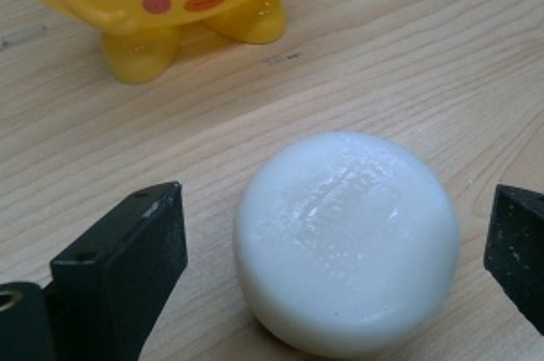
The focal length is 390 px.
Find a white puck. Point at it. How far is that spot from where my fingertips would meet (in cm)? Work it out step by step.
Where the fingertips would meet: at (332, 208), depth ≈ 11.4 cm
White puck: at (348, 240), depth ≈ 10.4 cm
Ahead = object depth − fingertip depth = 10.4 − 11.4 = -1.0 cm
Right of the fingertips ≈ 0.3 cm
Down from the fingertips ≈ 0.8 cm
Straight-line distance = √(ahead² + right² + down²) = √((-1.0)² + 0.3² + 0.8²) = 1.3 cm
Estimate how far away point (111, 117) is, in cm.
16.5
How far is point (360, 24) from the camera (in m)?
0.203
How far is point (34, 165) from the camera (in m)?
0.151
